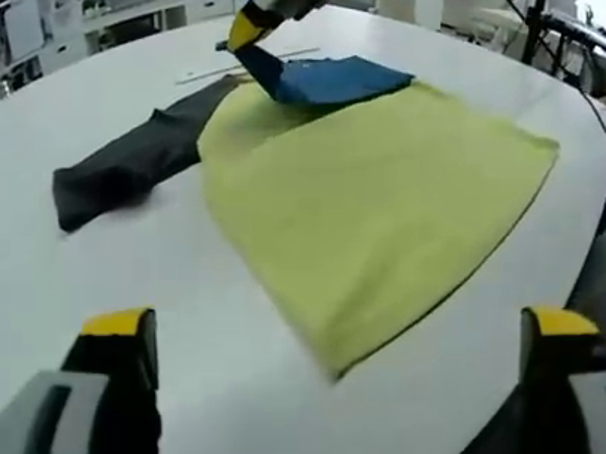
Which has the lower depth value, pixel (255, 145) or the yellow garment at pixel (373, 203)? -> The yellow garment at pixel (373, 203), it seems.
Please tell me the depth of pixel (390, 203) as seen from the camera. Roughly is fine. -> The camera is 251 mm from pixel (390, 203).
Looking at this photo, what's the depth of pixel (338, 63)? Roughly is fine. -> About 481 mm.
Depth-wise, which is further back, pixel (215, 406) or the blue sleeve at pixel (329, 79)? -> That would be the blue sleeve at pixel (329, 79).
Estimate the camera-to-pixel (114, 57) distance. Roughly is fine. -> Roughly 684 mm from the viewpoint.
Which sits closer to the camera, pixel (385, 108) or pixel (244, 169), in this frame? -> That would be pixel (244, 169).
